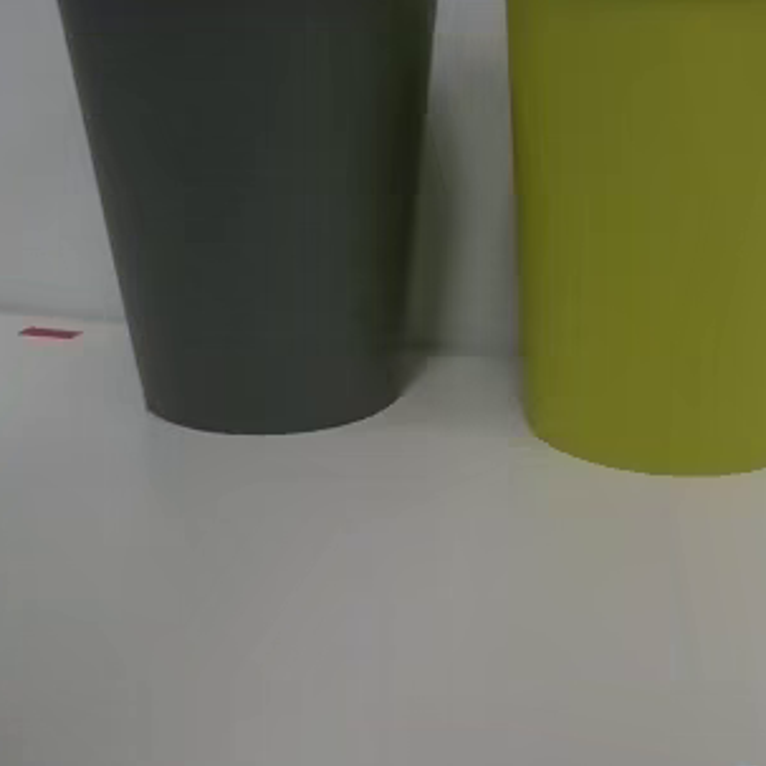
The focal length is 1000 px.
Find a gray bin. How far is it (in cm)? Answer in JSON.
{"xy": [256, 200], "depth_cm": 48.9}
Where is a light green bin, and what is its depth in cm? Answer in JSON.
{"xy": [699, 218], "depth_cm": 45.1}
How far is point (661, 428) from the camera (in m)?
0.507
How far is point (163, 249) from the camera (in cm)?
51.0
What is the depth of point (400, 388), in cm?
63.3
